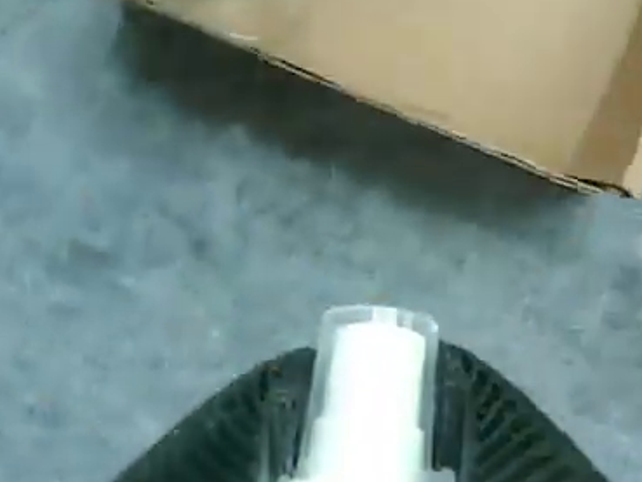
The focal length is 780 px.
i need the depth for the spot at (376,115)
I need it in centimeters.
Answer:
about 23.6 cm
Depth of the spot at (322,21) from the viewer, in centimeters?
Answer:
about 23.3 cm
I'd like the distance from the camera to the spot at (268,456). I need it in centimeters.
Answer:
about 10.5 cm
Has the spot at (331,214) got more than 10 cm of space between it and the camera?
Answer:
yes
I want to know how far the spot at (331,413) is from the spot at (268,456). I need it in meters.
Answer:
about 0.013 m
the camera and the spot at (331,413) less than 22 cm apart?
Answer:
yes
